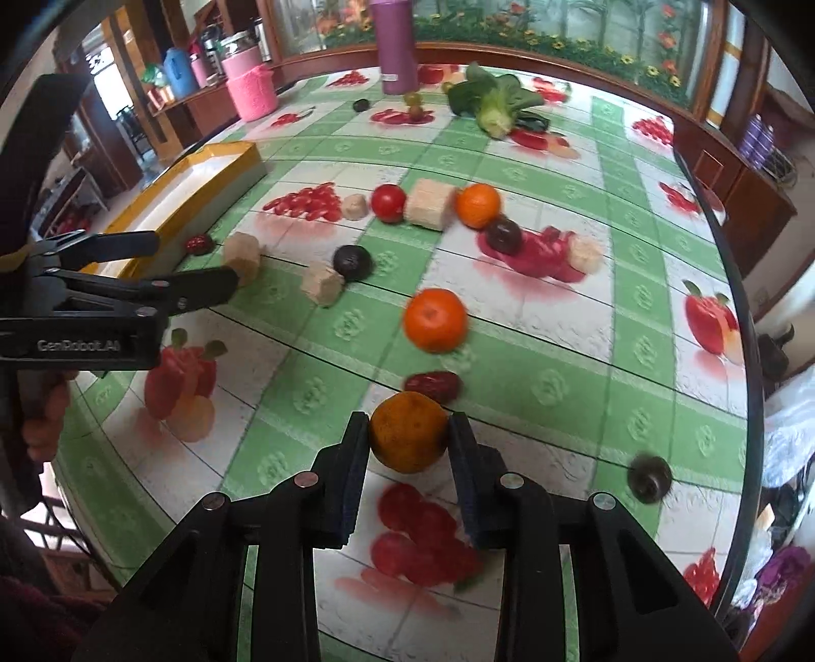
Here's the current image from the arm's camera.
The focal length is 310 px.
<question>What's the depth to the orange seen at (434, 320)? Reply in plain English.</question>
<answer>The orange seen at (434, 320) lies at roughly 16.0 centimeters from the camera.</answer>
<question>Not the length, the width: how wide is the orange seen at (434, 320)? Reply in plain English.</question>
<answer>From the image, the width of the orange seen at (434, 320) is estimated at 3.4 centimeters.</answer>
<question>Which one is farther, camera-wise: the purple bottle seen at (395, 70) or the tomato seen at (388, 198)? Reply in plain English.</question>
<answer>Measured from the camera, the farther of the purple bottle seen at (395, 70) and the tomato seen at (388, 198) is the purple bottle.</answer>
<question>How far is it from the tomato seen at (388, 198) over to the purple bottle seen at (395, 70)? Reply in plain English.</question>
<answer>Measured point to point, the tomato seen at (388, 198) and the purple bottle seen at (395, 70) are 35.1 centimeters apart.</answer>
